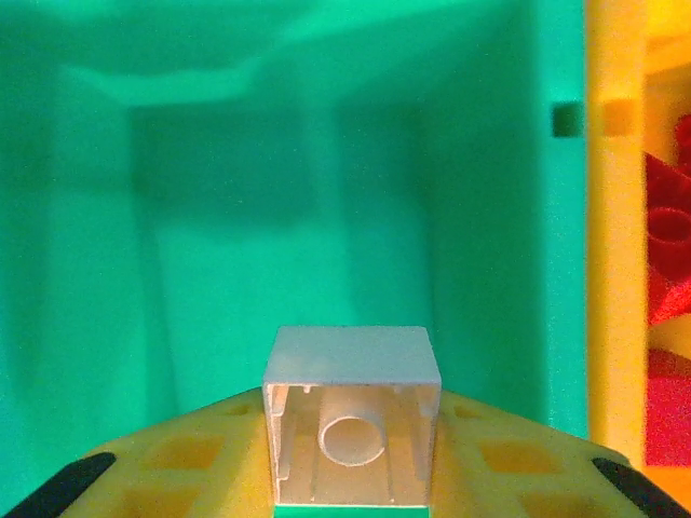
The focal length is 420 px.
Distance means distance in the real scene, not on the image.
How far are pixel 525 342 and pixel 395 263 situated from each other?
7.0cm

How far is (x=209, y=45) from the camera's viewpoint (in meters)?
0.10

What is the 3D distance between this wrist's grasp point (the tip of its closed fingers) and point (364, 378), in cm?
2.4

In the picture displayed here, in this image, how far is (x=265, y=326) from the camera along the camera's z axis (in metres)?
0.15

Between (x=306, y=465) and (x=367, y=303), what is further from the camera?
(x=367, y=303)

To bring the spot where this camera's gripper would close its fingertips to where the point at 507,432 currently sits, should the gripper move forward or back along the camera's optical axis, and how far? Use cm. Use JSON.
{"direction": "back", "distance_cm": 2.3}

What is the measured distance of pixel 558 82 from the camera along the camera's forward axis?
79mm

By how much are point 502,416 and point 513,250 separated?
0.04 m

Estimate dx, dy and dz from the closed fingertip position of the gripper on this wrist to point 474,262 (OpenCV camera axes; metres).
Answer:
(0.034, -0.033, 0.023)

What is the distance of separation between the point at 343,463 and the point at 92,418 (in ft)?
0.21

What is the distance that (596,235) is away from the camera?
0.08 metres

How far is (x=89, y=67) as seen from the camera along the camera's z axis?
0.11 metres

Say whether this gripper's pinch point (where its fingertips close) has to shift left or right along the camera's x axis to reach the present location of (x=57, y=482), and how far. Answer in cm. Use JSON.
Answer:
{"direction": "left", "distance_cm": 4.0}

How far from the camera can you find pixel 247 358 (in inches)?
6.14

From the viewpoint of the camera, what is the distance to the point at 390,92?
13.3 centimetres

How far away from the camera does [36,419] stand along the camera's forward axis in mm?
83

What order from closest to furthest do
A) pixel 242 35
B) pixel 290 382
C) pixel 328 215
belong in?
pixel 290 382, pixel 242 35, pixel 328 215

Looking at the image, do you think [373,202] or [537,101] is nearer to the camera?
[537,101]

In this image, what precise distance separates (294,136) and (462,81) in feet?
0.20

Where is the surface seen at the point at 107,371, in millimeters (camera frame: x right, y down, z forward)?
(-63, 30, 110)

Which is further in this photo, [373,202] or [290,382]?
[373,202]

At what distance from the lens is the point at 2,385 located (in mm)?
76

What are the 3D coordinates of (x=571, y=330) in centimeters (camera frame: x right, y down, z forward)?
(4.5, 1.4, 8.4)

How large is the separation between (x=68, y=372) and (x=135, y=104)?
0.08m

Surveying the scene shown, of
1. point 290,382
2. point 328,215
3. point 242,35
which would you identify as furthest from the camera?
point 328,215

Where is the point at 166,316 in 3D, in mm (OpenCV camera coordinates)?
(-64, 21, 150)
